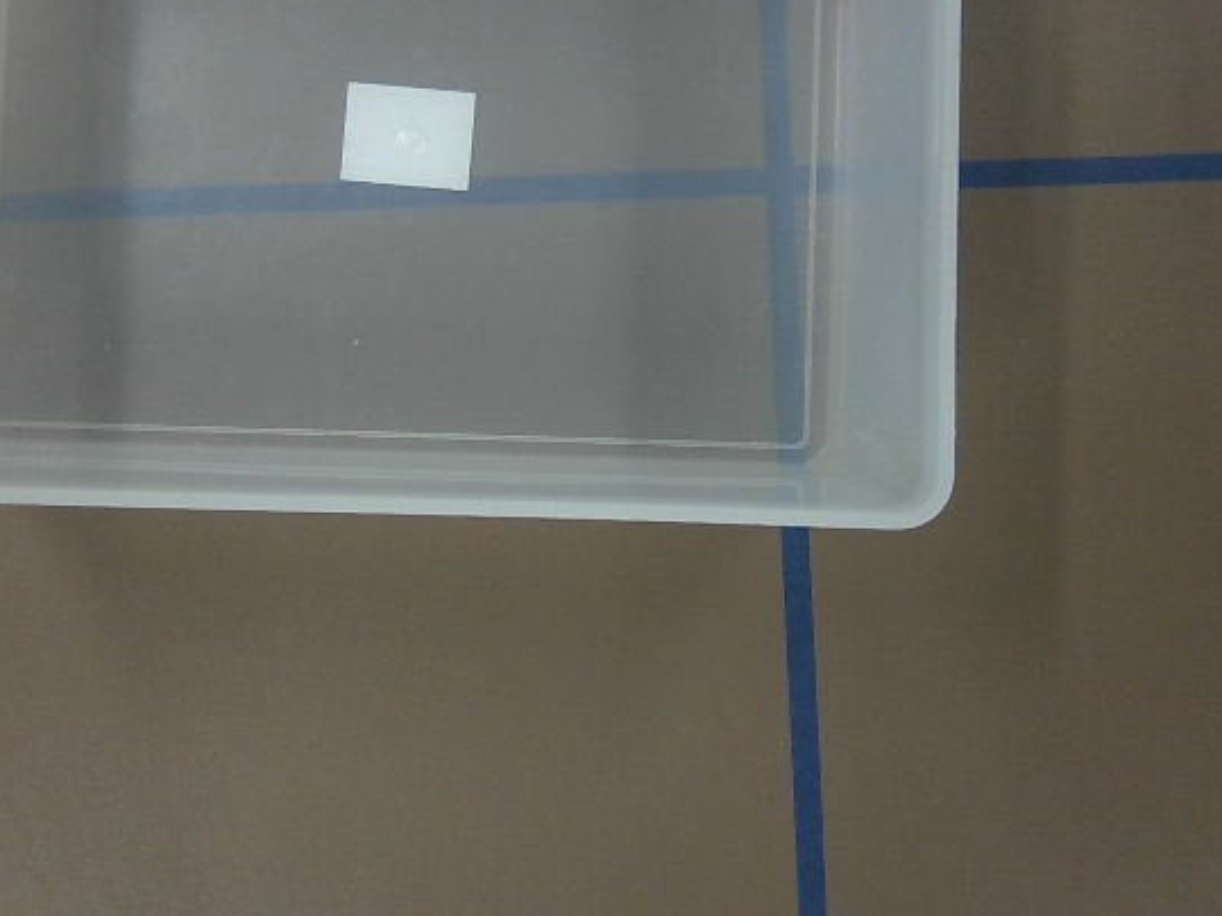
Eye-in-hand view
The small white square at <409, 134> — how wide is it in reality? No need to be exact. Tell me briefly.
The small white square at <409, 134>: about 4cm.
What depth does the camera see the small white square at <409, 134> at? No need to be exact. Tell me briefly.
37cm.
